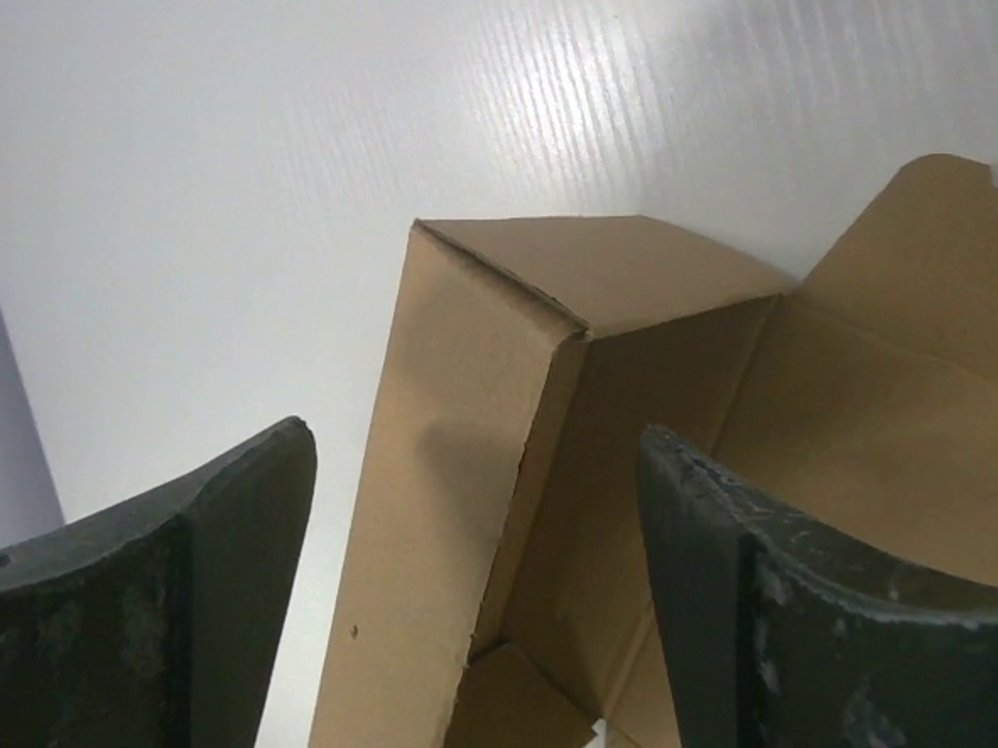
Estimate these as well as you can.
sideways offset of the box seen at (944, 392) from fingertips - 12cm to the right
